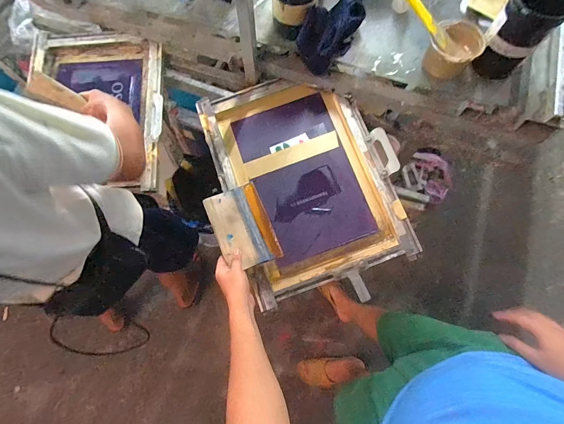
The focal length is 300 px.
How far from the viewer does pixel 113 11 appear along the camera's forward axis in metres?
0.805

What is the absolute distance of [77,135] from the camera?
1.270 ft

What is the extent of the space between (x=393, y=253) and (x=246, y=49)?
584 millimetres

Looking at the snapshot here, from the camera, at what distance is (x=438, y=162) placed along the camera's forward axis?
1.228 m

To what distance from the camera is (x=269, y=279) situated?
2.345ft

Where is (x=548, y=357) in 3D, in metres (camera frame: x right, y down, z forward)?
(0.399, 0.217, 0.456)

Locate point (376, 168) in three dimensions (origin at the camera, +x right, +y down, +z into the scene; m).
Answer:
(0.233, -0.105, 0.747)

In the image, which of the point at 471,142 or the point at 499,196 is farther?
the point at 499,196

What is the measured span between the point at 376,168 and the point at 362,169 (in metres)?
0.039

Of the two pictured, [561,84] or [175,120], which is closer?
[561,84]

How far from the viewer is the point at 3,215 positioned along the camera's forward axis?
0.345m

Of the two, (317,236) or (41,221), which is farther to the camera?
(317,236)

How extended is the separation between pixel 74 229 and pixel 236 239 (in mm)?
298

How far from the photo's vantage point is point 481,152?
75.8 centimetres

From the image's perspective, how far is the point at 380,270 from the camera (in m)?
1.339

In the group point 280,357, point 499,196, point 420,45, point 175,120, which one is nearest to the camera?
point 420,45

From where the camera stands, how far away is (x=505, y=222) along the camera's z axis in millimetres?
1459

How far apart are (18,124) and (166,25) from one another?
2.002 feet

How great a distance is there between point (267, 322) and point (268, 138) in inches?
32.89

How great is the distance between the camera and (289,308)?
4.345 ft

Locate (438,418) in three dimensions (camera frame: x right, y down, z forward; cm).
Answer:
(17.0, 22.5, 33.2)

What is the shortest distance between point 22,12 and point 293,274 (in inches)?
65.93

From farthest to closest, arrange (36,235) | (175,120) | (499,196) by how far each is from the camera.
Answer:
(499,196) > (175,120) > (36,235)
